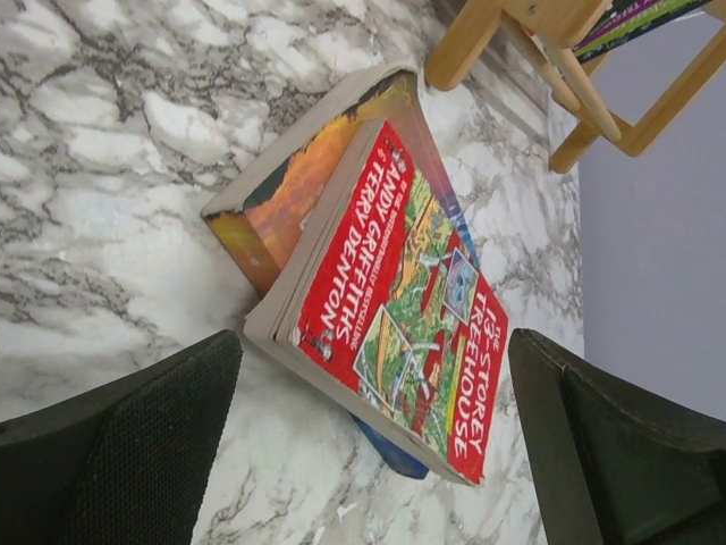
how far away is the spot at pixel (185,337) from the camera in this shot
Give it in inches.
Approximately 8.1 in.

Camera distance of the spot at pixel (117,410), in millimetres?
Approximately 87 mm.

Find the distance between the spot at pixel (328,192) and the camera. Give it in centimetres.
Approximately 23.4 cm.

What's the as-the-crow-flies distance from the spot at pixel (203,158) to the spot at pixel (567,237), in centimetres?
Approximately 62.7 cm.

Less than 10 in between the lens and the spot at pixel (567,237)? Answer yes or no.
No.

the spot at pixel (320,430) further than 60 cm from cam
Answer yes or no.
No.

